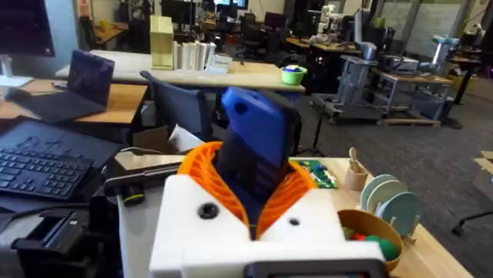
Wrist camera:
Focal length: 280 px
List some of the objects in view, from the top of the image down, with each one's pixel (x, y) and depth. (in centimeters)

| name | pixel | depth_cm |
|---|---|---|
| computer monitor | [311, 20] | 496.0 |
| computer monitor | [275, 21] | 508.1 |
| black office chair | [87, 27] | 293.3 |
| computer monitor | [25, 28] | 138.5 |
| black office chair | [251, 39] | 471.9 |
| book | [186, 47] | 208.6 |
| black laptop | [90, 77] | 136.9 |
| green bowl | [293, 78] | 216.6 |
| black office chair | [187, 109] | 153.0 |
| black keyboard | [21, 171] | 69.0 |
| wooden utensil cup | [354, 181] | 84.4 |
| plate | [368, 188] | 69.6 |
| plate | [386, 191] | 68.7 |
| plate | [404, 206] | 64.7 |
| wooden bowl | [363, 222] | 60.1 |

